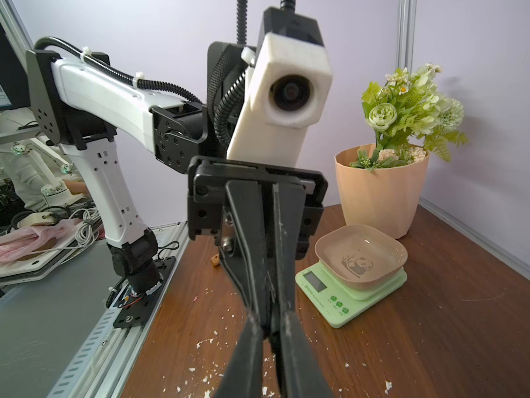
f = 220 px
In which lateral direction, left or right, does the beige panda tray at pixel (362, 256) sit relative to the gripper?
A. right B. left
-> A.
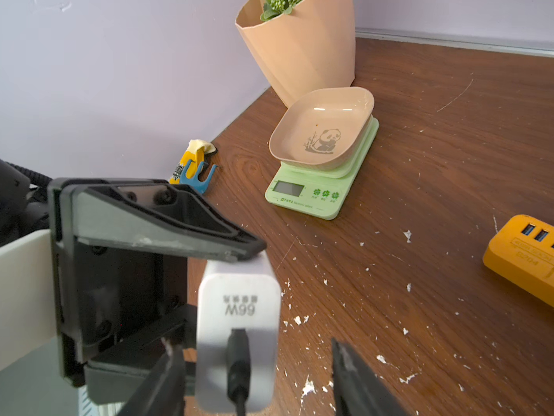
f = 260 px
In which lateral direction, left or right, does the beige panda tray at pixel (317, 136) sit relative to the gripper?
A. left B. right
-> B.
